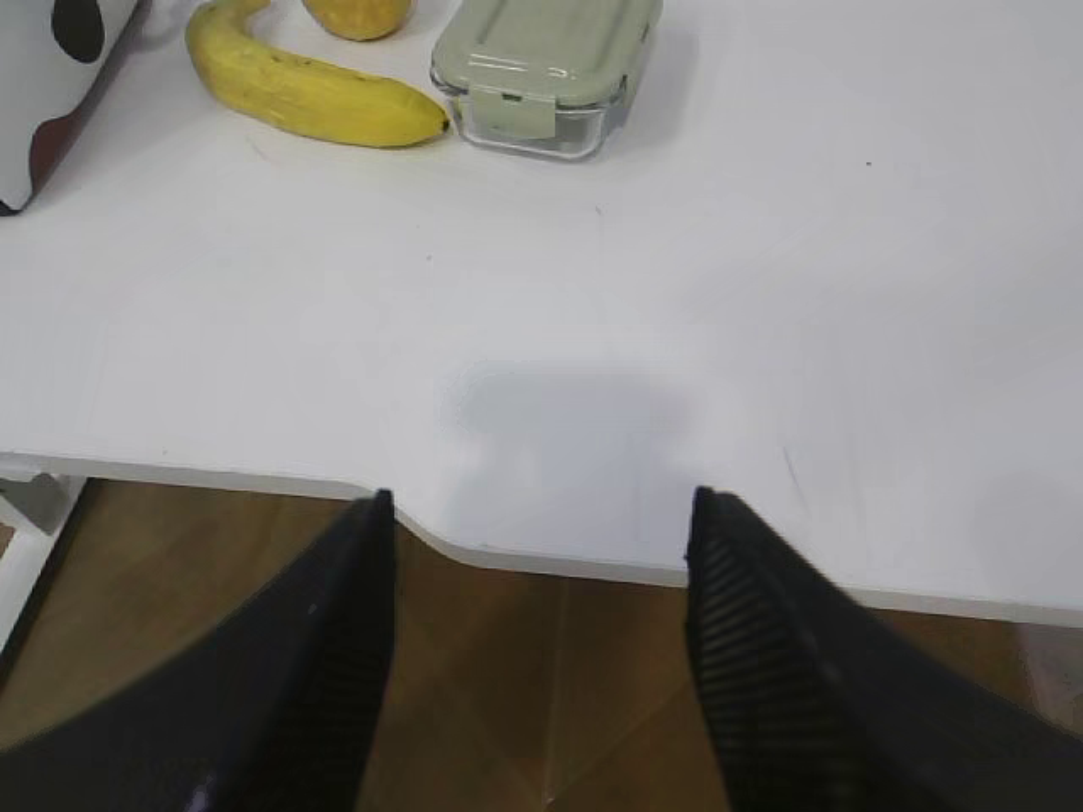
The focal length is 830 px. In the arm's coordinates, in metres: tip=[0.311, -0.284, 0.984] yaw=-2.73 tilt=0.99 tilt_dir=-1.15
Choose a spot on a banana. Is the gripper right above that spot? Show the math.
Banana: pixel (310, 97)
Spot straight below the gripper: (536, 752)
Offset right in the image ≈ -0.118 m
Offset up in the image ≈ 0.327 m
Image right, in the arm's axes = (cos(yaw), sin(yaw)) = (cos(-2.73), sin(-2.73)) = (-0.916, -0.400)
Image up, in the arm's axes = (-sin(yaw), cos(yaw)) = (0.400, -0.916)
Move = offset right * image right + offset up * image up = -0.118 * (-0.916, -0.400) + 0.327 * (0.400, -0.916) = (0.239, -0.252) m
Goal = tip + move = (0.311, -0.284) + (0.239, -0.252) = (0.550, -0.536) m
Distance to move = sqrt(0.239^2 + (-0.252)^2) = 0.347 m
Lined up (within 0.02 m)? 0.347 >= 0.02, so no
